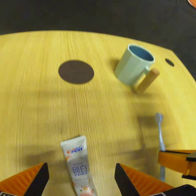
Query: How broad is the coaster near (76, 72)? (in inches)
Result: approx. 4in
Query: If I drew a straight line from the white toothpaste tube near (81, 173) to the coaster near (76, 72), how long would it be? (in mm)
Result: approx. 281mm
